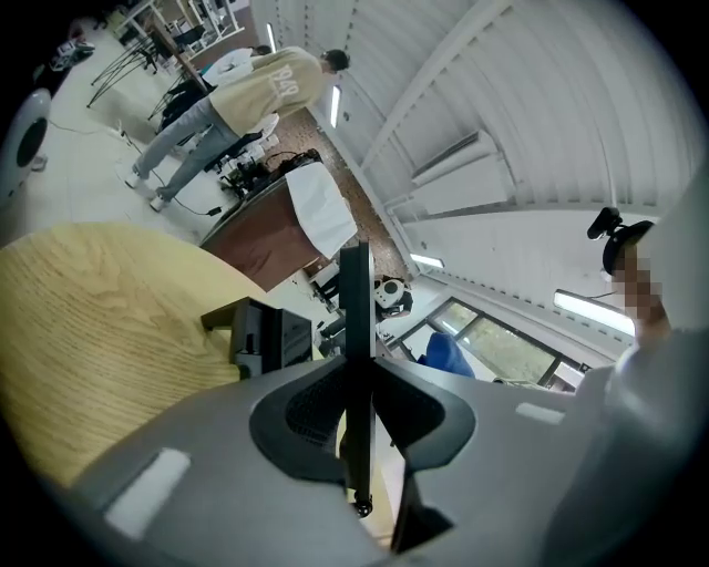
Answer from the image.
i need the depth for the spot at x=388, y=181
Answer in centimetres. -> 353.8 centimetres
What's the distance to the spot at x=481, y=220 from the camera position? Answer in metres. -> 2.061 metres
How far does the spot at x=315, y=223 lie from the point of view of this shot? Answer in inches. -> 29.0 inches
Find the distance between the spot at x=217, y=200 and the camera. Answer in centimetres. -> 175.3 centimetres
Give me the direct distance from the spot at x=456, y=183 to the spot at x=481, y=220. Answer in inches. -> 29.9 inches
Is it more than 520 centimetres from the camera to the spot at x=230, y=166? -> No
